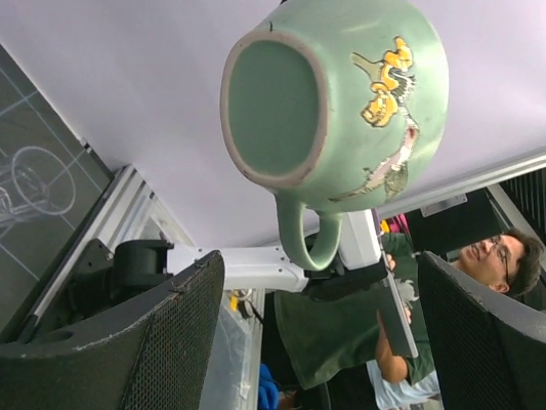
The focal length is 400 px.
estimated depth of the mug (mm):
126
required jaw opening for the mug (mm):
90
